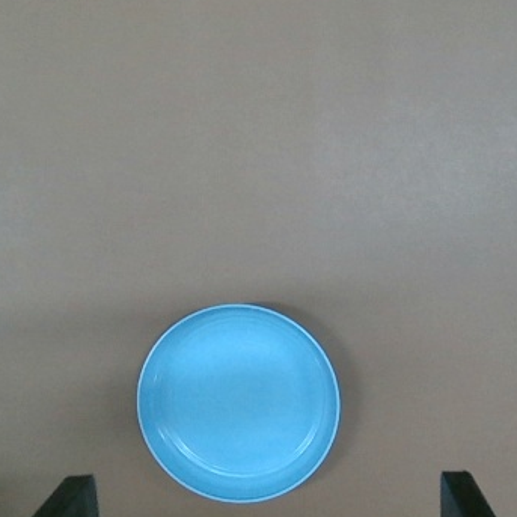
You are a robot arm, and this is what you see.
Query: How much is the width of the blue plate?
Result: Approximately 0.197 metres.
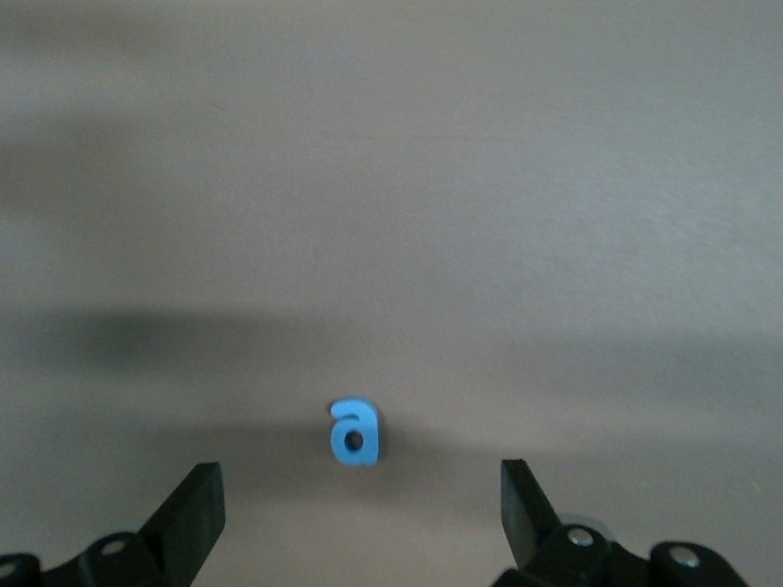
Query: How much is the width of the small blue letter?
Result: Approximately 0.024 metres.
